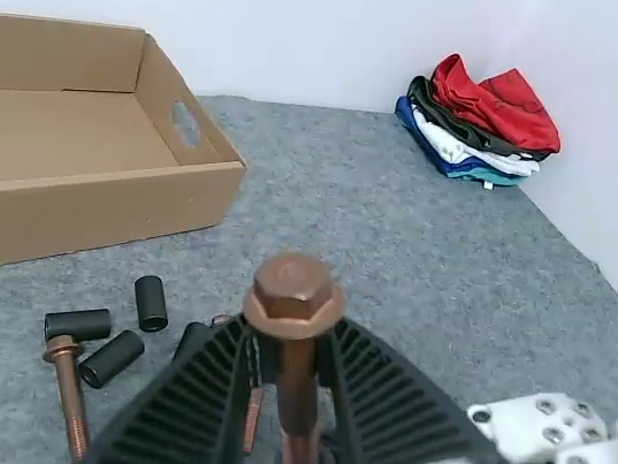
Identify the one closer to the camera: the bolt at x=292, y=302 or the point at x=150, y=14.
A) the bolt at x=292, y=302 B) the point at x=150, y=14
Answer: A
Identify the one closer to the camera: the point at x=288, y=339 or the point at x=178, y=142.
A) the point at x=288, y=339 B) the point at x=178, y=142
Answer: A
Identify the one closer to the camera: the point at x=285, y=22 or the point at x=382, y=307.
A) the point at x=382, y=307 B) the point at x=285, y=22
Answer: A
